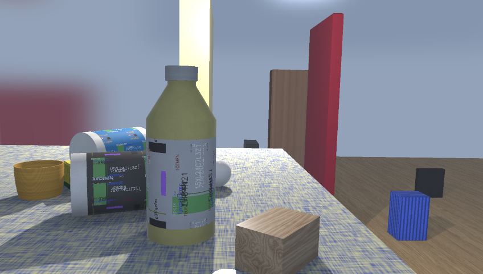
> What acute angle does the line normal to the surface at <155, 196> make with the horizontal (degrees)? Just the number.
0
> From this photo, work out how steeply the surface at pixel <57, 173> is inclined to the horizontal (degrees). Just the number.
88
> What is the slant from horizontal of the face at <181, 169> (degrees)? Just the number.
90
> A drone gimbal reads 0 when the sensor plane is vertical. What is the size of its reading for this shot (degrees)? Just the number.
7
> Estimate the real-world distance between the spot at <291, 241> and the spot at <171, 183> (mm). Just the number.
115
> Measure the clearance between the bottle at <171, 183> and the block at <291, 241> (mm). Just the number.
52
